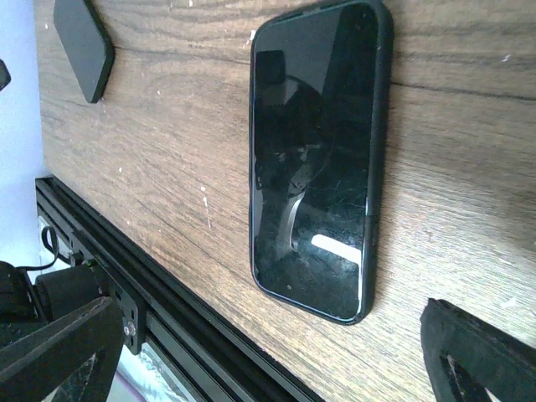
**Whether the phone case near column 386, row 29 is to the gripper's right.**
yes

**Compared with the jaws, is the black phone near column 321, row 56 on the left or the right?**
right

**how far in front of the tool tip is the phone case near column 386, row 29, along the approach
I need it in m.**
approximately 0.077 meters

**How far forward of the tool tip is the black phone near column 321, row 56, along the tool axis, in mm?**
approximately 92 millimeters

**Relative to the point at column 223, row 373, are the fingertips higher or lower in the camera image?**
higher

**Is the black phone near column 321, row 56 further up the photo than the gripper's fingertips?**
yes

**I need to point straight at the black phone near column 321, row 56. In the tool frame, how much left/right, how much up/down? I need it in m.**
0.022 meters to the right and 0.068 meters up

